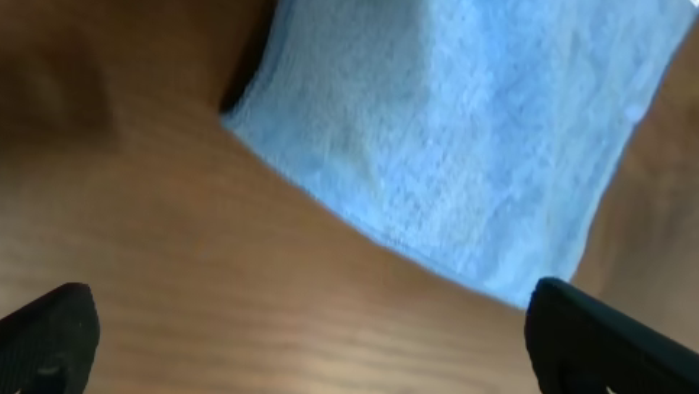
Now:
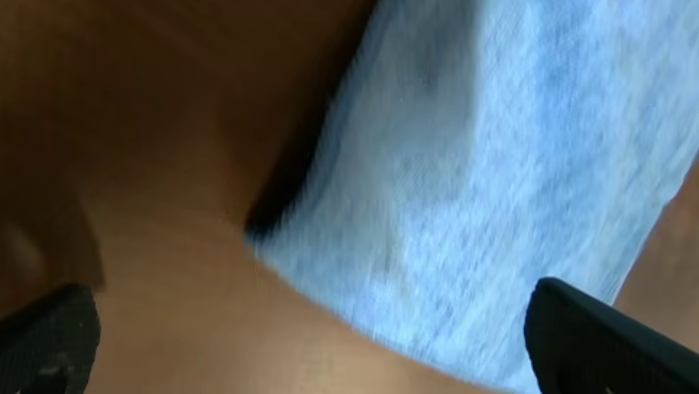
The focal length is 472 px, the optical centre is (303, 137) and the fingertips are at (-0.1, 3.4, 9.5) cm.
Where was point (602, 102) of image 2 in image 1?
[535, 7]
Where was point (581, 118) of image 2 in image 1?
[518, 23]
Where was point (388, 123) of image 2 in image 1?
[334, 23]
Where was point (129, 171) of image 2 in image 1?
[122, 50]
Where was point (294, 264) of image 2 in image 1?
[259, 132]
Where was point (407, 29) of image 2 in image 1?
out of view
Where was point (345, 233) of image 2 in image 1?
[299, 107]
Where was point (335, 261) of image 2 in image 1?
[293, 133]
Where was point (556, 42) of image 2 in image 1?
out of view
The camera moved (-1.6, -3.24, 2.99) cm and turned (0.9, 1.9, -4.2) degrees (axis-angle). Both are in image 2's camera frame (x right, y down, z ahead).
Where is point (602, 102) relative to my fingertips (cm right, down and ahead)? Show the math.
In image 1: (535, 7)
Lens distortion: small
Without the rotation = (535, 7) rotated by (-0.9, -1.9, 4.2) degrees = (523, 33)
Shift in x = 523 - 602 = -79 px
Pixels from centre = 523 - 303 = 220 px
Depth = (focal length * move right - pixels from centre * move ahead) / shift = (472 * (-1.6) - 220 * 2.99) / (-79) = (-755.2 - 657.8) / (-79) = -1413 / (-79) = 17.9 cm
Right of the camera = (x - centre x) * depth / focal length = (602 - 303) * 17.9 / 472 = 11.3 cm
Down from the camera = (y - centre y) * depth / focal length = (102 - 137) * 17.9 / 472 = -1.3 cm
Offset = (right, down, depth) - fingertips = (11.3, -1.3, 17.9) - (-0.1, 3.4, 9.5) = (11.4, -4.7, 8.4) cm
Between the fingers? no
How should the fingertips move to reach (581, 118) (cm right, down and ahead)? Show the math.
In image 1: (518, 23)
Lens distortion: small
Without the rotation = (518, 23) rotated by (-0.9, -1.9, 4.2) degrees = (506, 48)
Shift in x = 506 - 581 = -75 px
Pixels from centre = 506 - 303 = 203 px
Depth = (focal length * move right - pixels from centre * move ahead) / shift = (472 * (-1.6) - 203 * 2.99) / (-75) = (-755.2 - 606.97) / (-75) = -1362.17 / (-75) = 18.2 cm
Right of the camera = (x - centre x) * depth / focal length = (581 - 303) * 18.2 / 472 = 10.7 cm
Down from the camera = (y - centre y) * depth / focal length = (118 - 137) * 18.2 / 472 = -0.7 cm
Offset = (right, down, depth) - fingertips = (10.7, -0.7, 18.2) - (-0.1, 3.4, 9.5) = (10.8, -4.1, 8.7) cm
Between the fingers? no
